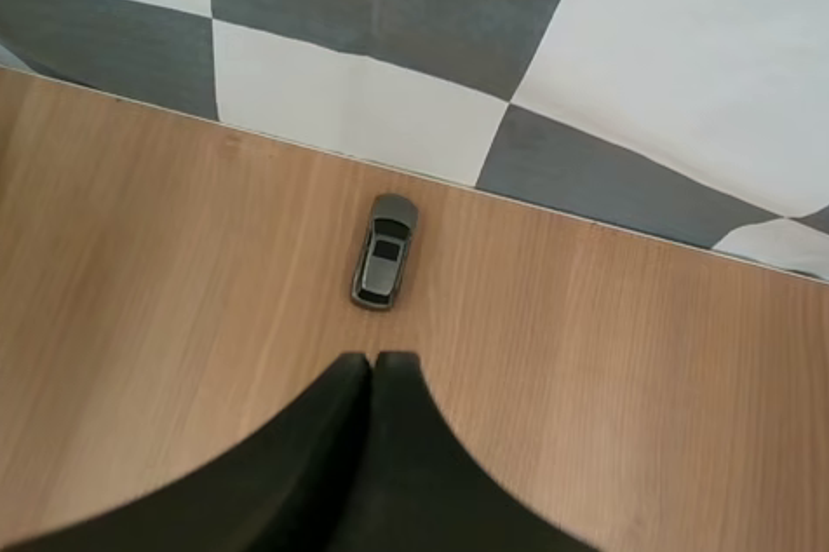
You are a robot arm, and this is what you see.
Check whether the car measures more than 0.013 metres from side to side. Yep.
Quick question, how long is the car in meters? Approx. 0.067 metres.
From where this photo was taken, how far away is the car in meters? Approx. 0.383 metres.
